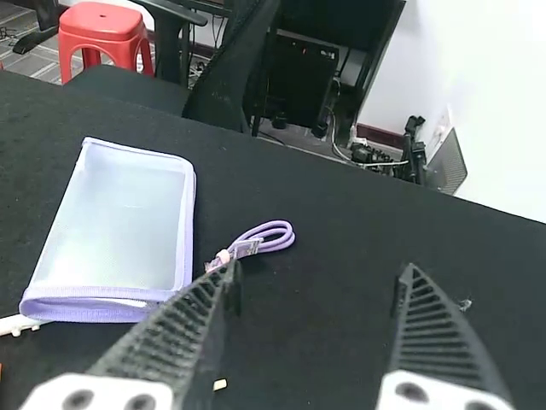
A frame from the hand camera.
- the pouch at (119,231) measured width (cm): 13.7
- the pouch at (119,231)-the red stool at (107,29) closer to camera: pouch
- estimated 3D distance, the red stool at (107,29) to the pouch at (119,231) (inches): 61.7
